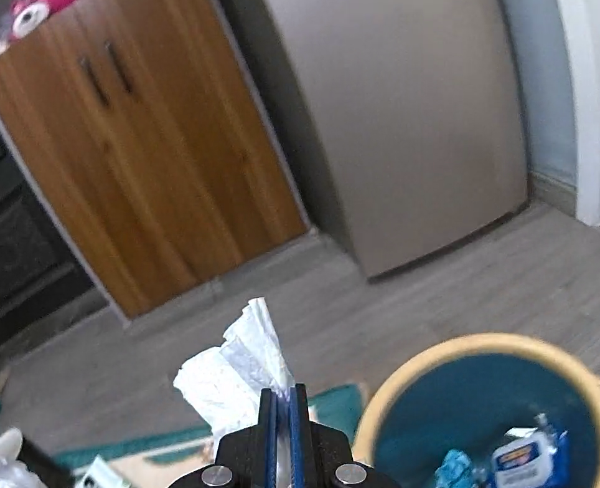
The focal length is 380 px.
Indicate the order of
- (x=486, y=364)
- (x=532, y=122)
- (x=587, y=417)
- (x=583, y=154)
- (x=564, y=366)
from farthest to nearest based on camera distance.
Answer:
(x=532, y=122) > (x=583, y=154) > (x=486, y=364) > (x=564, y=366) > (x=587, y=417)

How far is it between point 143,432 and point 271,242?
0.60 metres

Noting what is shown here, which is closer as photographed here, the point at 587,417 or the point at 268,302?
the point at 587,417

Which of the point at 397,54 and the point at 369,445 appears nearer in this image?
the point at 369,445

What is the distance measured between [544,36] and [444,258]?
655mm

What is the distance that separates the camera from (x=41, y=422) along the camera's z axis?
0.90 m

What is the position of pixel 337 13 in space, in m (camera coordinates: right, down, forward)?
(0.074, -0.446, 0.640)

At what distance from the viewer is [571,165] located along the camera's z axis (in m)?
0.83

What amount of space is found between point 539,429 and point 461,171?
655 millimetres

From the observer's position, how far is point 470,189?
879 millimetres

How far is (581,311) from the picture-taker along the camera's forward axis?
0.64m

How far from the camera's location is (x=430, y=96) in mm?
758

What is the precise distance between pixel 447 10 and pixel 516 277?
619 mm

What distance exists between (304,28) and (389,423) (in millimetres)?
657

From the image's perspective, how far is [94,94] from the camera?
76.5cm

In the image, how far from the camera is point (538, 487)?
29.6cm

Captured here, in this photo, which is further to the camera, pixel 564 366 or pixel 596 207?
pixel 596 207

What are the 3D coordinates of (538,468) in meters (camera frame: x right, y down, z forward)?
(0.267, 0.230, 0.306)

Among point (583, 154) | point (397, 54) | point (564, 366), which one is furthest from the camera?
point (583, 154)

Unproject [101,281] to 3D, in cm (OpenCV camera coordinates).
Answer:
(-54.5, 8.8, 95.5)

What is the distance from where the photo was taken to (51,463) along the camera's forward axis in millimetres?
390

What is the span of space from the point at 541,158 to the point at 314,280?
757 mm

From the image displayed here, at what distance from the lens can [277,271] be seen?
1.09 m
